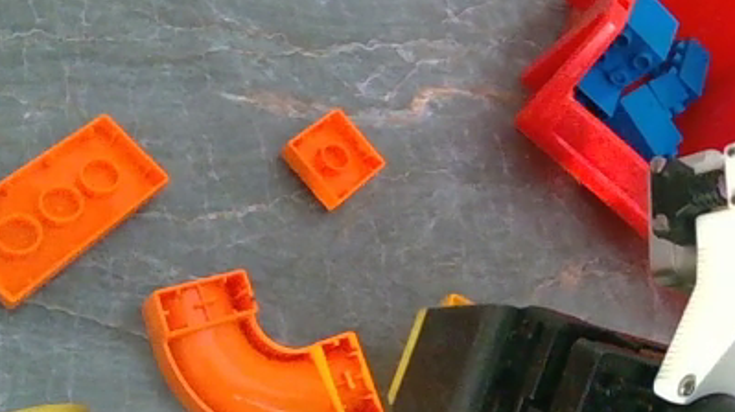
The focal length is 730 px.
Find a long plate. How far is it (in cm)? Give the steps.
Location: (50, 208)
Edges: (20, 167), (84, 248)
Span in the image = √((84 - 20)² + (248 - 167)²) = 103 px
True span ≈ 3.2 cm
Depth = focal length × true span / span in the image = 730 × 3.2 / 103 = 22.7 cm
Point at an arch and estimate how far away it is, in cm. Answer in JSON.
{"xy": [255, 363], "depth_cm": 24.5}
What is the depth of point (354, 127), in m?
0.325
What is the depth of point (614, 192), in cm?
35.6
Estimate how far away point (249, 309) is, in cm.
24.4
